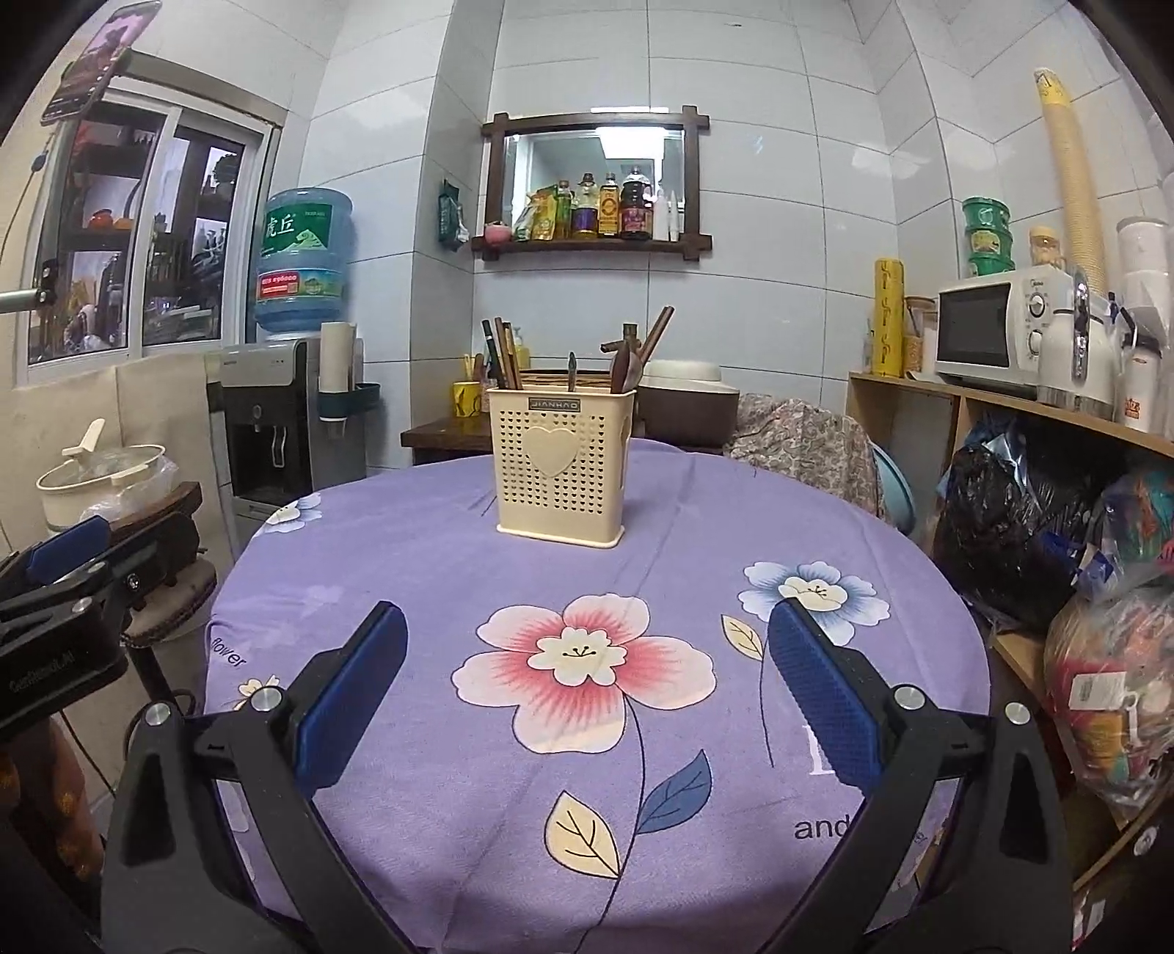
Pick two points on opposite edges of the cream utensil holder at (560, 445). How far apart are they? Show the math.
Physical span ≈ 13.4 cm
Edges: (494, 465), (625, 469)
Span in pixels = sqrt((625 - 494)^2 + (469 - 465)^2) = 131 px
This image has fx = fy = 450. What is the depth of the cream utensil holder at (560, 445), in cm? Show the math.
Distance = focal length * physical span / span in pixels = 450 * 13.4 / 131 = 46.0 cm
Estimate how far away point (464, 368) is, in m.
1.417
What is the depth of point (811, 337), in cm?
128.5
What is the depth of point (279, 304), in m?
0.861
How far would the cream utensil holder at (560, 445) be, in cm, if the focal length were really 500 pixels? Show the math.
Distance = focal length * physical span / span in pixels = 500 * 13.4 / 131 = 51.1 cm
